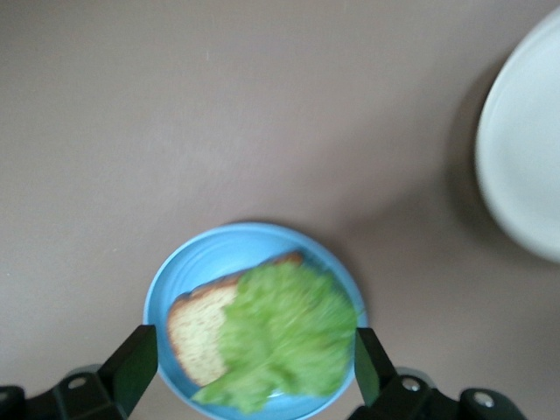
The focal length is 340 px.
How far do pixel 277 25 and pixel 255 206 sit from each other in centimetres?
15.1

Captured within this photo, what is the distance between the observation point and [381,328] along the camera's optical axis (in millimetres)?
314

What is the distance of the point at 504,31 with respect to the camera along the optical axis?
260mm

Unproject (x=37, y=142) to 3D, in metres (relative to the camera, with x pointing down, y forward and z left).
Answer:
(-0.064, 0.311, 0.227)

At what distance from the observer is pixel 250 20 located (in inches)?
10.87

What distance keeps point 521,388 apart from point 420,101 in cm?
27.9

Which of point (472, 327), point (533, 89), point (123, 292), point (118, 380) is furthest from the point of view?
point (123, 292)

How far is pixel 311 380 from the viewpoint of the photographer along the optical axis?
286 millimetres

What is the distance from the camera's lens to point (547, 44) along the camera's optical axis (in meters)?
0.25

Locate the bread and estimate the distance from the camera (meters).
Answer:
(197, 332), 0.311 meters

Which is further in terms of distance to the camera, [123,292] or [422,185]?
[123,292]

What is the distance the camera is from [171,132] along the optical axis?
299 millimetres

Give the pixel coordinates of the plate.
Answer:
[189, 281]

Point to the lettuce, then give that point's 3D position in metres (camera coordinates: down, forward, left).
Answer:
(284, 337), at (0.106, 0.284, -0.002)

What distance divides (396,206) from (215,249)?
6.42 inches

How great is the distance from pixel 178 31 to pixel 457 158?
0.26 metres

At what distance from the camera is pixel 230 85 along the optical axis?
28.7cm

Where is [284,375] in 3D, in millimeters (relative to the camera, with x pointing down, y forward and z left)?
(142, 290, -2)

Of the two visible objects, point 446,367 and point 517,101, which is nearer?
point 517,101

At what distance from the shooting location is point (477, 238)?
0.29 m
